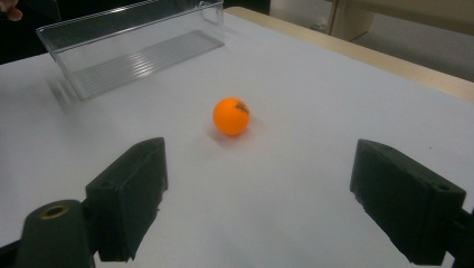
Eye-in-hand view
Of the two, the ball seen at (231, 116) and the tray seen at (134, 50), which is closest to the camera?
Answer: That's the ball.
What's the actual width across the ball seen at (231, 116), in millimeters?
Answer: Probably around 38 mm.
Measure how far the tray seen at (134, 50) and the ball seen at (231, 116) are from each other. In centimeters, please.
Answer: About 19.7 cm, straight-line.
